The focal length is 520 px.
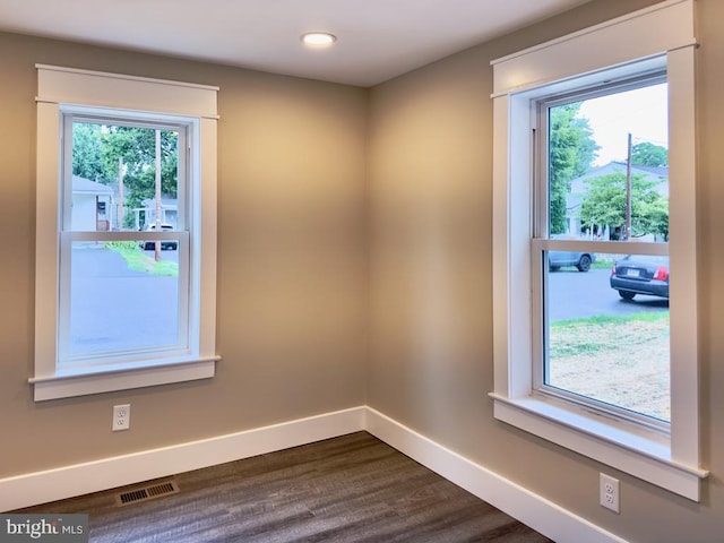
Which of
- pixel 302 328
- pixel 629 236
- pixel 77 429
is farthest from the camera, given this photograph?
pixel 302 328

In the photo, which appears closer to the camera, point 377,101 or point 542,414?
point 542,414

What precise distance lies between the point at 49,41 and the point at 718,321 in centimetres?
305

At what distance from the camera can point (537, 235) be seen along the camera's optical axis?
2.48m

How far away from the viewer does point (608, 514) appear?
2061 millimetres

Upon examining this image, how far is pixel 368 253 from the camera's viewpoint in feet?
11.4

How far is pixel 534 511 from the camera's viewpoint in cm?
234

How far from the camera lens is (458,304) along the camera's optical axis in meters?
2.77

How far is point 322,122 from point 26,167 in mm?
1620

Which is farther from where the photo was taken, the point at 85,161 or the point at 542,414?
the point at 85,161

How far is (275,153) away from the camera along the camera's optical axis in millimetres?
3113

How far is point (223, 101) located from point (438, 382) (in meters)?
1.98

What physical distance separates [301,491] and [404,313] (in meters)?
1.14

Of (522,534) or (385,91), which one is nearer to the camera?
(522,534)

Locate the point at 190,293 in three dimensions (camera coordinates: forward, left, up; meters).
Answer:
(3.00, 0.98, -0.13)

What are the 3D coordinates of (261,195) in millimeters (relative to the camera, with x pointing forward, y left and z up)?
(3082, 588, 448)

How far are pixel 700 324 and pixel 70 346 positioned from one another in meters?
2.84

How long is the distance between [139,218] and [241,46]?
107 cm

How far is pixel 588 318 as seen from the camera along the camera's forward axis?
2287 millimetres

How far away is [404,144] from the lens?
312 cm

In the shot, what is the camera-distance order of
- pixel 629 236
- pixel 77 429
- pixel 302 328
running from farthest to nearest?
pixel 302 328, pixel 77 429, pixel 629 236

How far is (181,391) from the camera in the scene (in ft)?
9.50

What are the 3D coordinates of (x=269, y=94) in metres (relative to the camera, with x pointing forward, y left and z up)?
(3.08, 0.54, 1.04)
